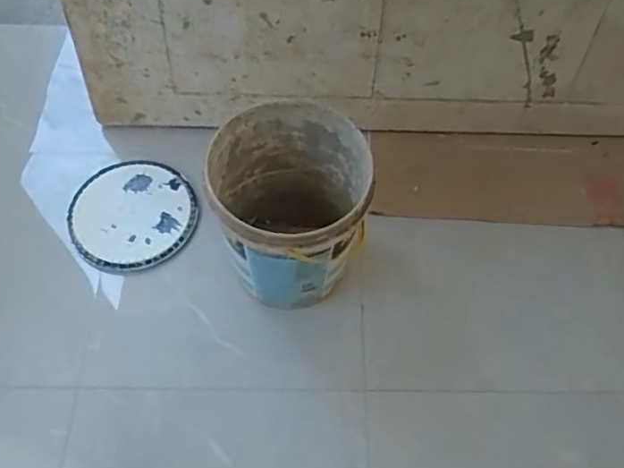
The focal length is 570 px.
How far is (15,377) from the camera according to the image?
3.956 ft

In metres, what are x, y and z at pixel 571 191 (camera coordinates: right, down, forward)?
(0.670, -0.108, 1.477)

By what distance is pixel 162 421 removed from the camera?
3.861ft

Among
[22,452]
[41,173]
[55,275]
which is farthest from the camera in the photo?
[41,173]

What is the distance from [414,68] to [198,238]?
2.193ft

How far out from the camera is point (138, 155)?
1.499m

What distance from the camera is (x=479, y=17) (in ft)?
4.310

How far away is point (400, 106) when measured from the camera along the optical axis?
1484mm

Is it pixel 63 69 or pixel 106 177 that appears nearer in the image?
pixel 106 177

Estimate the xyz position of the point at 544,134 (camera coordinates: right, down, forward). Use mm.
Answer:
(628, -268, 1545)

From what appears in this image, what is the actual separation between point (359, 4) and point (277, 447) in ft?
3.195

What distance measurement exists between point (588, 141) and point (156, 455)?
1319 mm

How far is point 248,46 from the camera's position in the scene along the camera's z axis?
1366mm

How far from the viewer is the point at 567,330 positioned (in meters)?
1.305

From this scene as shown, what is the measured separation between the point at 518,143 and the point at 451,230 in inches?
13.71

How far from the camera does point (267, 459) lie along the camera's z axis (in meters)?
1.155

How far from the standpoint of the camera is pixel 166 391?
1.200 metres

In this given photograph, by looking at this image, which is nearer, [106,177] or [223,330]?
[223,330]

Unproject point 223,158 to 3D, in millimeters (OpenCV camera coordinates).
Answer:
(-175, -149, 1137)

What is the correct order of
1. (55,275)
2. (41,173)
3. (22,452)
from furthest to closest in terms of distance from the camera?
(41,173), (55,275), (22,452)

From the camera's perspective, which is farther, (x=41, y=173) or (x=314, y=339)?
(x=41, y=173)

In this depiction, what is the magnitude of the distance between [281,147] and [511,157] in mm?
663

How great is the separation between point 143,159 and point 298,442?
804 millimetres
